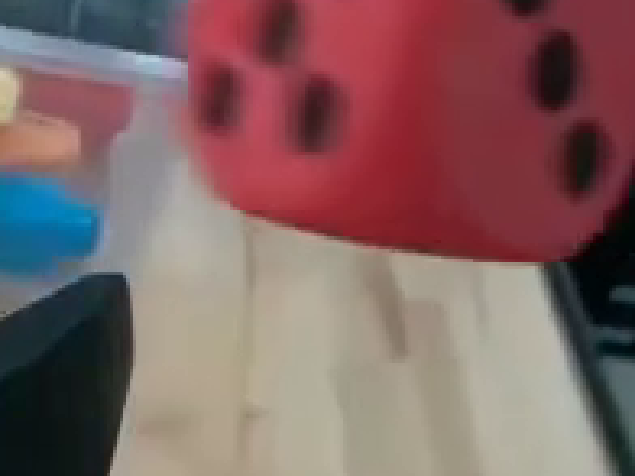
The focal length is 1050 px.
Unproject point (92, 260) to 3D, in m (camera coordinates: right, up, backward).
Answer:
(-0.100, -0.009, -0.487)

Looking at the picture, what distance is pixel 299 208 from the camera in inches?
7.86

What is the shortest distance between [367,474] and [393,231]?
30.1 cm

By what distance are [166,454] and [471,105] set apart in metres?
0.299

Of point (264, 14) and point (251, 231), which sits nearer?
point (264, 14)

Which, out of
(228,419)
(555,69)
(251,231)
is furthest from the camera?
(251,231)

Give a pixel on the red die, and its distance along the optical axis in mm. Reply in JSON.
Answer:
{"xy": [429, 50], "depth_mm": 184}

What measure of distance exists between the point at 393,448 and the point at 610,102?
30.2cm

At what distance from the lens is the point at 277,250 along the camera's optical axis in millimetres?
569

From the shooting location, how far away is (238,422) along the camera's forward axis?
476 mm

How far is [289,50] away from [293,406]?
30.8cm

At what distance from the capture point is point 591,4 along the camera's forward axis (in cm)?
20.7

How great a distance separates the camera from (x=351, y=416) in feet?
1.630

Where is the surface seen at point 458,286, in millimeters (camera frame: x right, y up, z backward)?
(81, -26, -595)

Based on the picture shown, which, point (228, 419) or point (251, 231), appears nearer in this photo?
point (228, 419)

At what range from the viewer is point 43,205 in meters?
0.455

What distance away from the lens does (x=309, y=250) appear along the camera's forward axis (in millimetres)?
576

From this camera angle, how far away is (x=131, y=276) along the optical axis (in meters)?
0.520
